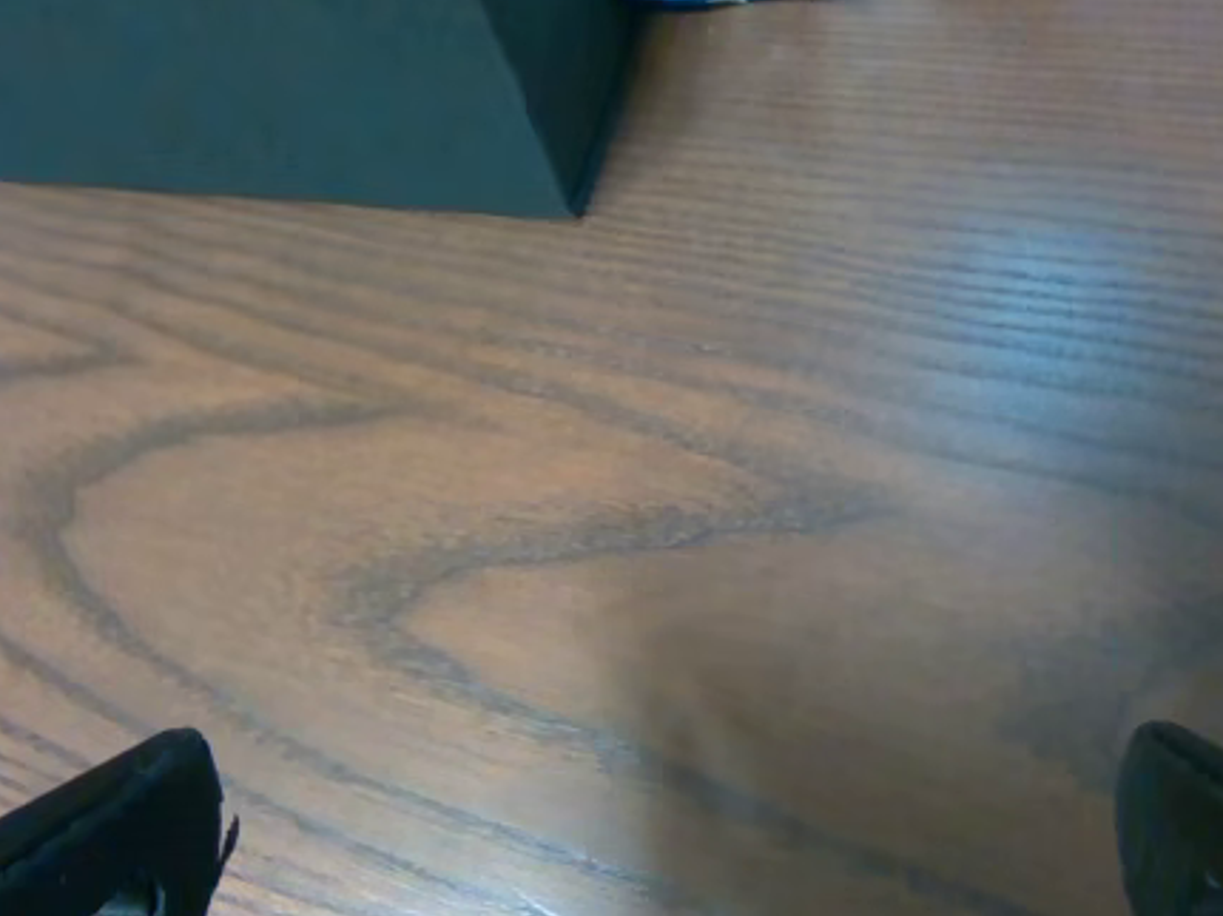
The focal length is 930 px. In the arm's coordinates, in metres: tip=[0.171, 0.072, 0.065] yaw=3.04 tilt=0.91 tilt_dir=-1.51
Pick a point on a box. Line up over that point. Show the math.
Box: at (393, 81)
Spot straight below the gripper: (740, 853)
Error right in the picture ≈ -0.063 m
Error up in the picture ≈ 0.148 m
Picture right, in the arm's axes = (cos(yaw), sin(yaw)) = (cos(3.04), sin(3.04)) = (-0.995, 0.101)
Picture up, in the arm's axes = (-sin(yaw), cos(yaw)) = (-0.101, -0.995)
Move = error right · picture right + error up · picture up = -0.063 · (-0.995, 0.101) + 0.148 · (-0.101, -0.995) = (0.048, -0.154) m
New position = tip + move = (0.171, 0.072) + (0.048, -0.154) = (0.219, -0.082) m
Distance to move = √(0.048² + (-0.154)²) = 0.161 m
Lined up to begin with (within 0.02 m)? 0.161 ≥ 0.02, so no
